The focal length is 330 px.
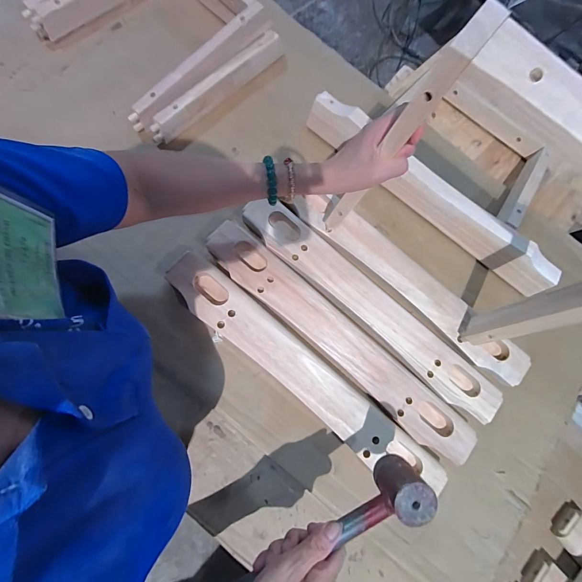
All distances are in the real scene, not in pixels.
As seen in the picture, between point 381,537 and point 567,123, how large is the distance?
52.7cm

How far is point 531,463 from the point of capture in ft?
1.679

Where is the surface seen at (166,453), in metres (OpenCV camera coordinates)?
(-0.105, 0.137, 0.278)

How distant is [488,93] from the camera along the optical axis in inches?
25.84

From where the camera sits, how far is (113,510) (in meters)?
0.214

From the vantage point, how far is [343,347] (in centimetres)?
48.7

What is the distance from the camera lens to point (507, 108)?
65.4 centimetres

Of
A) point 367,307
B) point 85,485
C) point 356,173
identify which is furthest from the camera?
point 367,307

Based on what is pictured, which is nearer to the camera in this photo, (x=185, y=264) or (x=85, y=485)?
(x=85, y=485)

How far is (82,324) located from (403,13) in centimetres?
199.8

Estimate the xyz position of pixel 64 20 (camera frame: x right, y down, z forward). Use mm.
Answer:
(-382, -456, 555)

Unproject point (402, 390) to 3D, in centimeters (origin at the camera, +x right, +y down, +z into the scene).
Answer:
(16.4, 14.5, 48.2)

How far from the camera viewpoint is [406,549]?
45.9 cm

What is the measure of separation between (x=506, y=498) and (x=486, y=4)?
60.1 centimetres

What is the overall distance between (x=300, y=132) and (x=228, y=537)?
0.630 meters

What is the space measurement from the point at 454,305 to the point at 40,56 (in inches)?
32.13

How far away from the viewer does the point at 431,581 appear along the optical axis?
1.477 ft

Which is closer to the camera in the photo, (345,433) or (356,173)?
(356,173)

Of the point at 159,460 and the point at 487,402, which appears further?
the point at 487,402

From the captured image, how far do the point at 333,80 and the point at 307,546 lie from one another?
744mm

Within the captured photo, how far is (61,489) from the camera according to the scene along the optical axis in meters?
0.189

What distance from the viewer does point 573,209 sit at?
67.5 cm

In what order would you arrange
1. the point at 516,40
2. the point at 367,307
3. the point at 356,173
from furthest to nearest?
1. the point at 367,307
2. the point at 356,173
3. the point at 516,40
